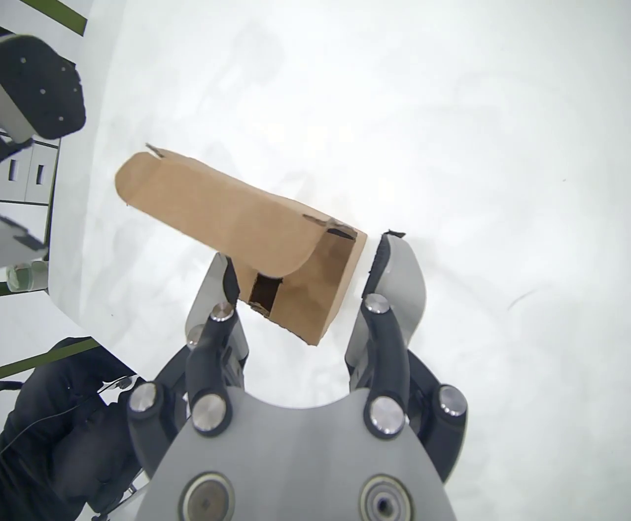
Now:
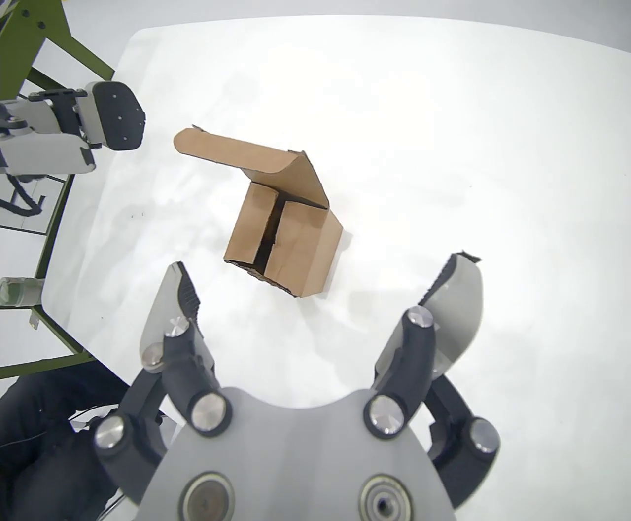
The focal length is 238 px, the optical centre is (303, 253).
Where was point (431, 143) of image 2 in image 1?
[515, 117]
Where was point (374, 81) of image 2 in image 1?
[435, 19]
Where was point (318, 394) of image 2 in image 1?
hidden
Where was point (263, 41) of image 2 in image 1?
out of view
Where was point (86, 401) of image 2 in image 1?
[113, 374]
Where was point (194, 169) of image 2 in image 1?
[193, 148]
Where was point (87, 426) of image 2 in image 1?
[116, 399]
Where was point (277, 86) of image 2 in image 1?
[294, 27]
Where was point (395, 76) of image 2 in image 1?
[466, 12]
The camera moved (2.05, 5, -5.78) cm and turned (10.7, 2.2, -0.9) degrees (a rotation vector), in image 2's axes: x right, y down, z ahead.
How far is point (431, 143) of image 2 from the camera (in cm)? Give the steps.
Same point in image 1: (515, 117)
Lens distortion: too large to triangulate
Estimated depth ~ 24.7 cm
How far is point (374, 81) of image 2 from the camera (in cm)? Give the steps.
Same point in image 1: (435, 19)
Lens distortion: too large to triangulate
Estimated depth ~ 27.2 cm
